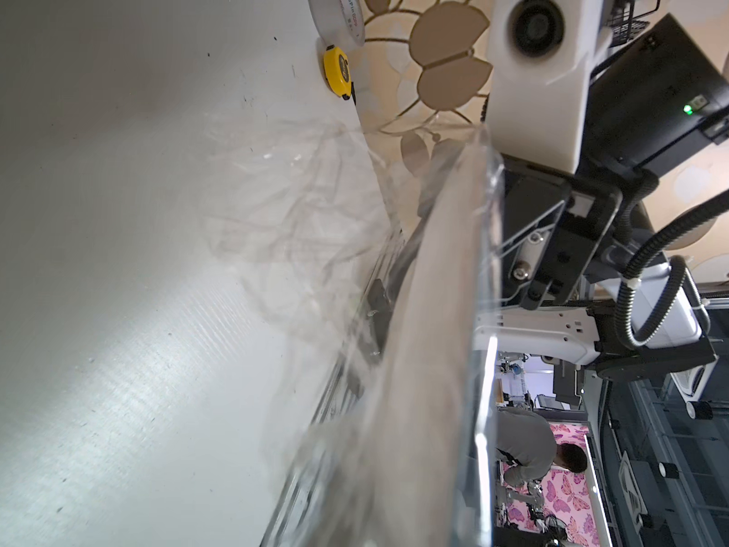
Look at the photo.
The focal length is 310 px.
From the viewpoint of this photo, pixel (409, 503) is 6.6cm away.
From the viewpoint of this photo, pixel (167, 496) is 21.8cm away.
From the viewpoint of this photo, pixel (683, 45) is 15.4cm away.
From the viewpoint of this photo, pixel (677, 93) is 16.1cm away.
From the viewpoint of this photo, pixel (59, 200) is 18.0cm away.
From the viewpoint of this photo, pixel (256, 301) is 30.6cm away.
